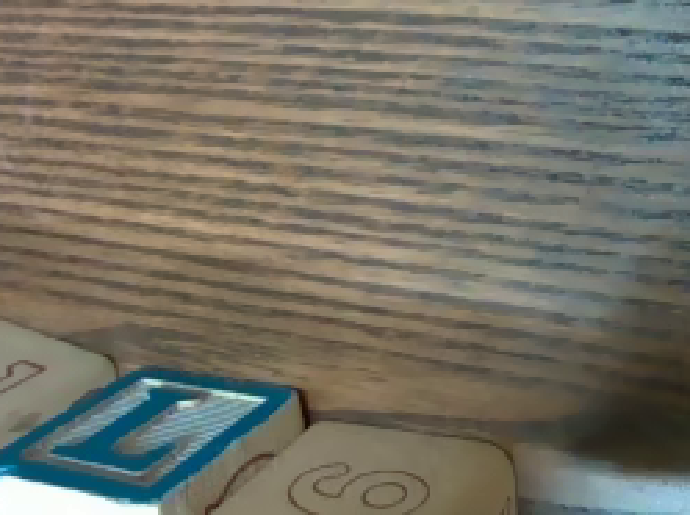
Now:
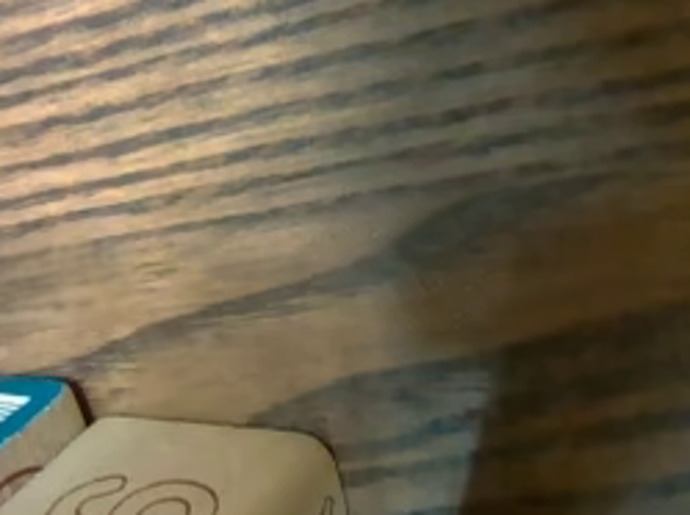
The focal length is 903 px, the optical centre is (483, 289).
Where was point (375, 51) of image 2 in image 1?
[596, 298]
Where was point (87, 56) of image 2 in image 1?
[379, 224]
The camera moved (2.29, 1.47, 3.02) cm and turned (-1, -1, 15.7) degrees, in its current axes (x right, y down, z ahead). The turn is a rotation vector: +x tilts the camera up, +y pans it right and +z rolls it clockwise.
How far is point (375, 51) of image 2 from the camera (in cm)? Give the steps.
Match in image 1: (596, 298)
Lens distortion: small
Without the rotation = (596, 298) rotated by (1, 1, -15.7) degrees = (608, 249)
Parallax in x = 608 - 375 = 233 px
Pixels from centre = 608 - 483 = 125 px
Depth = (focal length * move right - pixels from centre * move ahead) / parallax = (903 * 2.29 - 125 * 3.02) / 233 = (2067.87 - 377.5) / 233 = 1690.37 / 233 = 7.3 cm
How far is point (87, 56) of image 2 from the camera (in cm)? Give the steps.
Match in image 1: (379, 224)
Lens distortion: small
Without the rotation = (379, 224) rotated by (1, 1, -15.7) degrees = (379, 237)
Parallax in x = 379 - 87 = 292 px
Pixels from centre = 379 - 483 = -104 px
Depth = (focal length * move right - pixels from centre * move ahead) / parallax = (903 * 2.29 - (-104) * 3.02) / 292 = (2067.87 - (-314.08)) / 292 = 2381.95 / 292 = 8.2 cm
